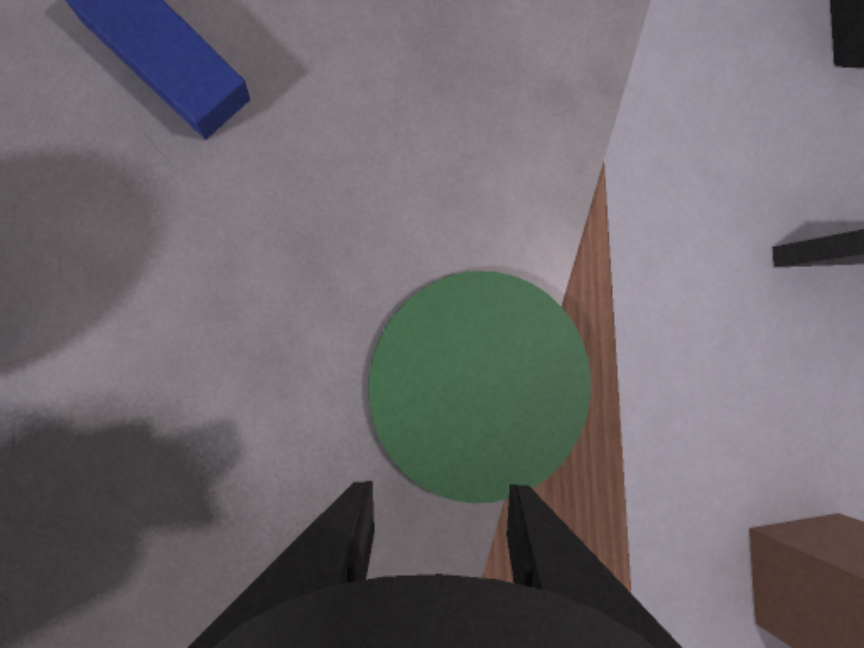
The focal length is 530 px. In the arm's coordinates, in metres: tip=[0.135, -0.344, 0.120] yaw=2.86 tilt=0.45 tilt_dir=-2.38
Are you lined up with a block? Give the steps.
Block: pixel (167, 58)
Going straight down, the gripper lands at: (384, 430)
Error right in the picture ~ -0.079 m
Error up in the picture ~ 0.131 m
Picture right, in the arm's axes = (cos(yaw), sin(yaw)) = (cos(2.86), sin(2.86)) = (-0.961, 0.278)
Picture up, in the arm's axes = (-sin(yaw), cos(yaw)) = (-0.278, -0.961)
Move = error right * picture right + error up * picture up = -0.079 * (-0.961, 0.278) + 0.131 * (-0.278, -0.961) = (0.040, -0.148) m
Target = tip + move = (0.135, -0.344) + (0.040, -0.148) = (0.175, -0.492) m
Length of the move = sqrt(0.040**2 + (-0.148)**2) = 0.153 m
Lined up (within 0.02 m)? 0.153 >= 0.02, so no
